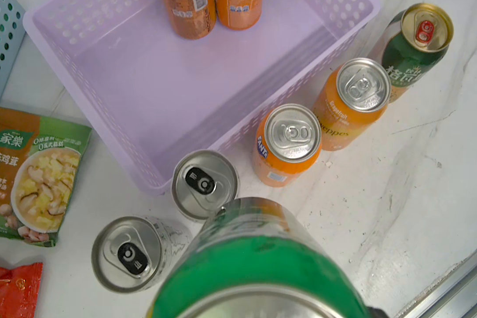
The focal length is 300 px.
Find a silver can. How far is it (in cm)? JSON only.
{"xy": [137, 246], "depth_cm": 22.6}
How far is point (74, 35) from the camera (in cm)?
38.7
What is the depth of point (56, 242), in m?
0.360
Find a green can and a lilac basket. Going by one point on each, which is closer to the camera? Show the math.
Green can: at (410, 48), depth ≈ 30.3 cm
Lilac basket: at (169, 96), depth ≈ 39.8 cm
Compare the depths: 30.3 < 39.8
Closer: green can
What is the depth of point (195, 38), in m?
0.410
